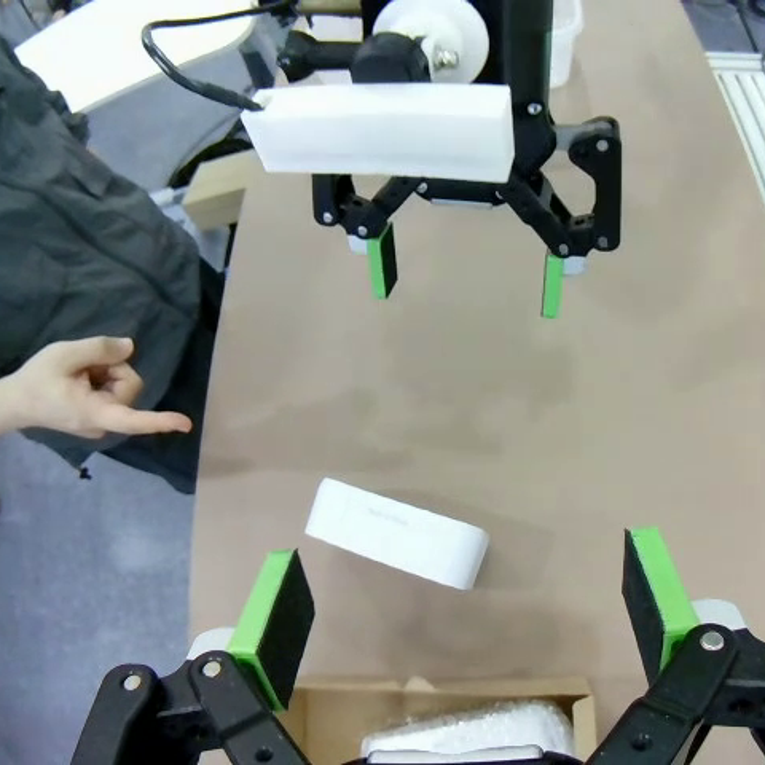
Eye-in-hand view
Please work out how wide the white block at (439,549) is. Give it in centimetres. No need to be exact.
5
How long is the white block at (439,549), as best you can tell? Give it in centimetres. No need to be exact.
14
